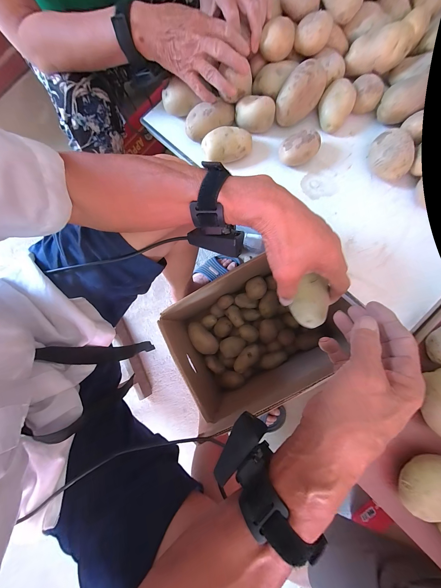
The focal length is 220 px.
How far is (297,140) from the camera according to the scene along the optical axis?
1.101 feet

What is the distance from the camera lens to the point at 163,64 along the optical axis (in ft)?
1.085

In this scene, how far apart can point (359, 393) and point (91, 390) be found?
1.248 ft

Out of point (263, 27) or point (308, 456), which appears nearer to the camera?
point (308, 456)

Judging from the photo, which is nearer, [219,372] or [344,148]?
[344,148]

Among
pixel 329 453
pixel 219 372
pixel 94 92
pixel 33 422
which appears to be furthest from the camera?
pixel 219 372

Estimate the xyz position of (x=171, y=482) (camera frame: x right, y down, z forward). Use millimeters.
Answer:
(-72, 278, 324)

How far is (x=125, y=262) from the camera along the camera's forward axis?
1.085ft

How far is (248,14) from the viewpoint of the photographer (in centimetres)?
31.5

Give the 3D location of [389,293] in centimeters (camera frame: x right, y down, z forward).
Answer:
(24.8, -0.1, 32.1)

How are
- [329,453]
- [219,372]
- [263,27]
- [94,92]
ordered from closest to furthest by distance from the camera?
[329,453] → [263,27] → [94,92] → [219,372]

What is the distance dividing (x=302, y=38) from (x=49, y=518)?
2.545 feet

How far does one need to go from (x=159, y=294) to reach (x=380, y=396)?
71.4 centimetres

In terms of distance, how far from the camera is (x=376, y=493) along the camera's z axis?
0.920 feet

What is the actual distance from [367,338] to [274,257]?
0.118 m

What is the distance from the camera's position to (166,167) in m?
0.233

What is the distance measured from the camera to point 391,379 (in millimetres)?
188

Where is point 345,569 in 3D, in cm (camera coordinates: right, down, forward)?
(24.7, 54.6, 43.5)

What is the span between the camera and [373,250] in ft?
1.098

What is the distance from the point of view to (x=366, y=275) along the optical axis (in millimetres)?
329

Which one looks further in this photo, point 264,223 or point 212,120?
point 212,120

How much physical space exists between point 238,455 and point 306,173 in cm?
41.2

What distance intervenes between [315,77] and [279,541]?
54.1cm
